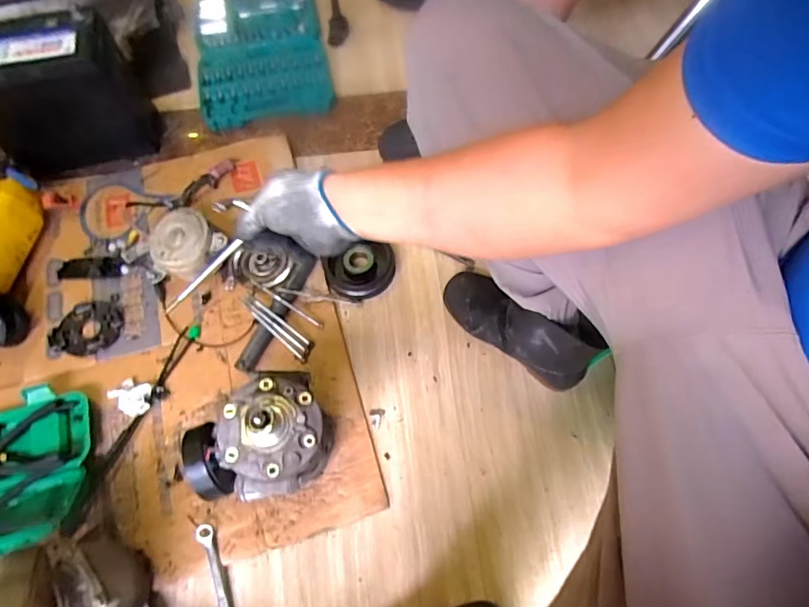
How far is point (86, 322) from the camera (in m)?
0.73
